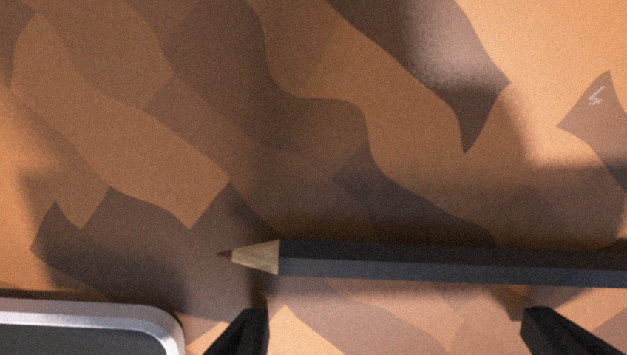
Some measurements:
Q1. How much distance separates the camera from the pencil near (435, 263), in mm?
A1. 91 millimetres.

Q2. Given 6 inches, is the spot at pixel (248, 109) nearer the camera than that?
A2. Yes.

